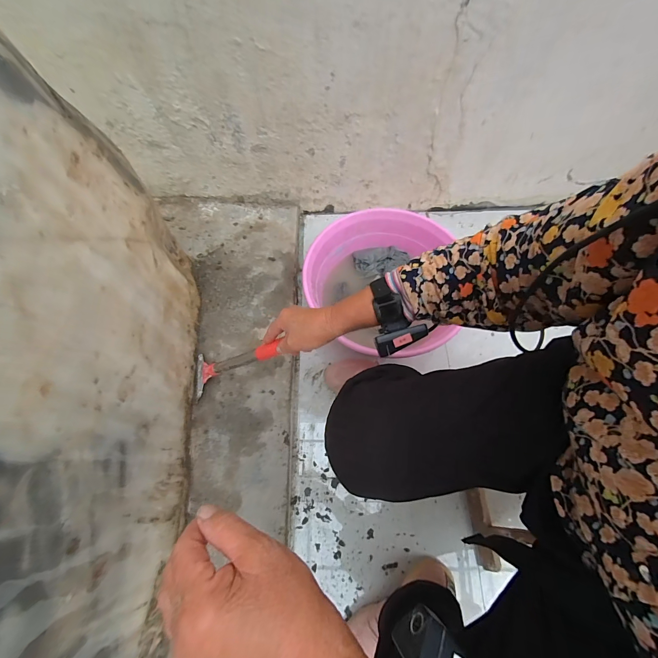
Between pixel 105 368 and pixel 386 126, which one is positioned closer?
pixel 105 368

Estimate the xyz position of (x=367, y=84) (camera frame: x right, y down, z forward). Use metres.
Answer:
(0.072, -0.459, 0.583)

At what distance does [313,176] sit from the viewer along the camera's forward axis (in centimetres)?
77.9

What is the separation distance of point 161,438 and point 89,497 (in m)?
0.153

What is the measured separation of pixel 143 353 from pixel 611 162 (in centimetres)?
104.4

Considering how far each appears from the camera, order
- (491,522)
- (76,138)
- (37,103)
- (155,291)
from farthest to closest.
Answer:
1. (491,522)
2. (155,291)
3. (76,138)
4. (37,103)

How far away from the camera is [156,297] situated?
1.688 feet

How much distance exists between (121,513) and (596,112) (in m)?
1.064

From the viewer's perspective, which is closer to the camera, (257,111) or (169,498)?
(169,498)

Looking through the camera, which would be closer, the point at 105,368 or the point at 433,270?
the point at 433,270

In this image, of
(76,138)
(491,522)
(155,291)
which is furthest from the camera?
(491,522)

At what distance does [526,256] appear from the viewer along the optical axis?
0.276m

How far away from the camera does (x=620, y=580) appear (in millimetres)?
204

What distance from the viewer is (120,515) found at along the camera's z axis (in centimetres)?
41.5

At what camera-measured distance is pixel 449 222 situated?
2.826ft

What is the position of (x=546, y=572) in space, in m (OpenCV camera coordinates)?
(0.211, 0.236, 0.302)

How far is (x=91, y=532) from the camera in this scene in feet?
1.197

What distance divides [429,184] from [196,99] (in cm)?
55.6

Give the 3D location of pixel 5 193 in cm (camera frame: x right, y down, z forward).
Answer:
(-28.2, -11.8, 27.1)

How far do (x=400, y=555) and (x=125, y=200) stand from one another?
771 millimetres

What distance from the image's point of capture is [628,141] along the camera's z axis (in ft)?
2.175

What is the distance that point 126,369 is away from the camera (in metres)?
0.428

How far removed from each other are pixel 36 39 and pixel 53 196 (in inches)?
19.11
